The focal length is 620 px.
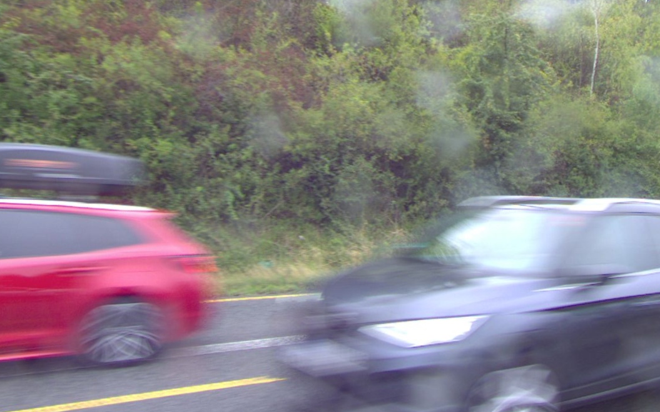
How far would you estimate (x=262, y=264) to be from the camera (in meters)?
6.10

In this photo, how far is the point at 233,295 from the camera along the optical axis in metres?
5.85

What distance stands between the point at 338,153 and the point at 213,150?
298 cm

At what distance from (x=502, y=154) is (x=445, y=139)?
1949mm

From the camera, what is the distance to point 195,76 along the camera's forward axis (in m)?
12.9

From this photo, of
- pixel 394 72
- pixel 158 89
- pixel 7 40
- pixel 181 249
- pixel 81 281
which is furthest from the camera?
pixel 394 72

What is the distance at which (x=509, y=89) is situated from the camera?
1717cm

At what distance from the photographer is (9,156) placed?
426 inches

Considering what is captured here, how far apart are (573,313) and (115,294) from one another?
3624mm

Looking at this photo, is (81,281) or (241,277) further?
(241,277)

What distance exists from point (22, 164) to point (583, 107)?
65.5 feet

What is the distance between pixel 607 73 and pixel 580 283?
24065 millimetres

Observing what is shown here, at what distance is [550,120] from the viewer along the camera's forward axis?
2086 centimetres

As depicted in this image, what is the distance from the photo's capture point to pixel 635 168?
20905mm

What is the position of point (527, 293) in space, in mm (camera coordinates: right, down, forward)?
(1477, 636, 4756)

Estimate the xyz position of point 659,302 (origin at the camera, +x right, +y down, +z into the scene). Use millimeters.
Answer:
(2264, 638, 4408)

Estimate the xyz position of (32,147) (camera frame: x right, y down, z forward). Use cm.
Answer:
(-551, -105, 1105)

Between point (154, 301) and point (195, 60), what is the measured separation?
8.04 meters

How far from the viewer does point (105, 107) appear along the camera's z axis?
13.0 metres

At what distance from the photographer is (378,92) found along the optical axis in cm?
1731

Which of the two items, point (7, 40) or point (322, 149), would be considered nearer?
point (7, 40)

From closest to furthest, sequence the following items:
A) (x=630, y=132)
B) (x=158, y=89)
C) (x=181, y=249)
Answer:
(x=181, y=249) → (x=158, y=89) → (x=630, y=132)

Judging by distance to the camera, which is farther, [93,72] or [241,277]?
[93,72]
